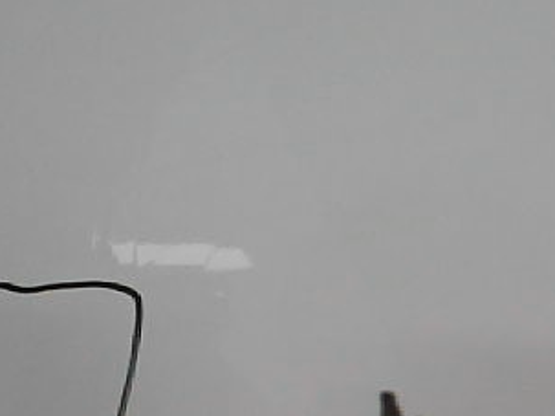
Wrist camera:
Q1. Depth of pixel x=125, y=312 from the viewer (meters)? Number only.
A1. 0.444

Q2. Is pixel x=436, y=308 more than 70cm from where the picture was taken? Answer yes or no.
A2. no

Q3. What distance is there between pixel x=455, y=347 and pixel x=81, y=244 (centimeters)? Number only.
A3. 19.9

